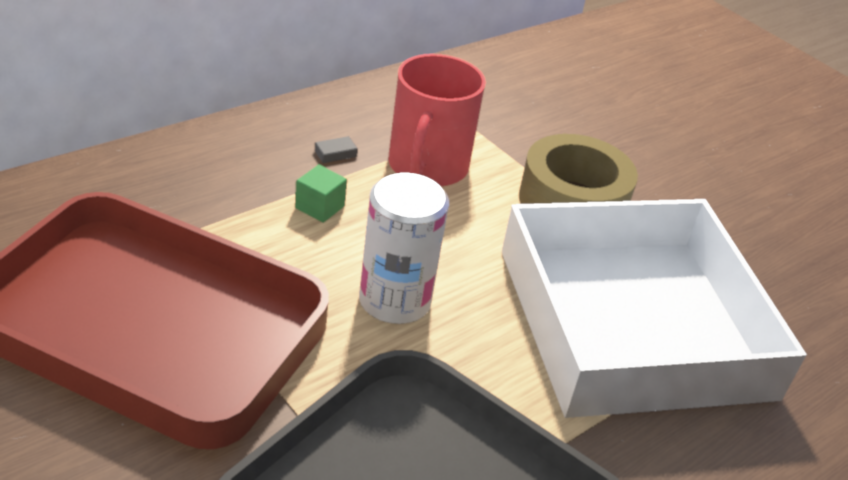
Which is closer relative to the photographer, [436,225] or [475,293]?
[436,225]

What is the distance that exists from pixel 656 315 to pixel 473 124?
0.870ft

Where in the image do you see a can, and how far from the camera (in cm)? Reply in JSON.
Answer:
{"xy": [402, 247], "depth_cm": 80.4}

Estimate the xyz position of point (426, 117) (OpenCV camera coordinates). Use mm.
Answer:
(2, -119, 957)

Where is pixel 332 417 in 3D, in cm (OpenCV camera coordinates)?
(-7.2, 14.0, 77.5)

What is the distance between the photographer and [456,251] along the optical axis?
3.123 feet

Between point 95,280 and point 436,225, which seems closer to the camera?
point 436,225

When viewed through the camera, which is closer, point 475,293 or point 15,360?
point 15,360

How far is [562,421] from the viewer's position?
80.4 cm

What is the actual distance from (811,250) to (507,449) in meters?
0.450

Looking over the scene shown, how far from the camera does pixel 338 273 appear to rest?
90.8 centimetres

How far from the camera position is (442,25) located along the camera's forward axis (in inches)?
59.55

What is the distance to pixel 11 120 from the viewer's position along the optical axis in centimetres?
116.0

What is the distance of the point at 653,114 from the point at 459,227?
35.4 centimetres

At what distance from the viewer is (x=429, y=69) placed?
103.3cm

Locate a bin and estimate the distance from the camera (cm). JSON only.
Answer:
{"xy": [645, 308], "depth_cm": 91.8}

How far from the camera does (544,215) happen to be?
3.065ft

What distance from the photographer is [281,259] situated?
2.995 feet

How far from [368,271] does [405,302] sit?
0.042 m
